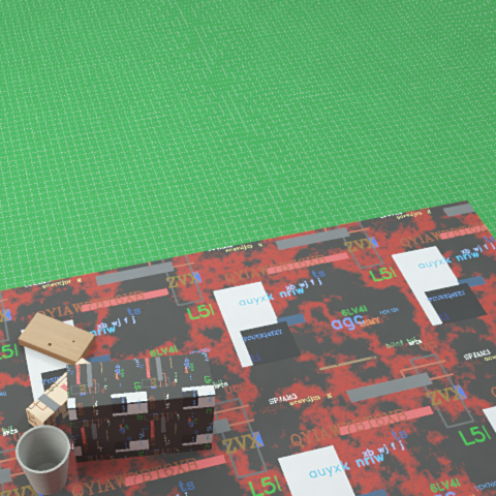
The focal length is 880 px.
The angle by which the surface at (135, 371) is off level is 0°.
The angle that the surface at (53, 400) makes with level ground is 0°.
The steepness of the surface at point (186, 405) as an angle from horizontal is 90°.
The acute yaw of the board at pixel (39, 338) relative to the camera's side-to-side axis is 21°.
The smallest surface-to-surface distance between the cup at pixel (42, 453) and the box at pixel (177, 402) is 0.7 cm.
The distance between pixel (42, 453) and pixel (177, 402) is 20.6 cm.
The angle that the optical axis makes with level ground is 47°.
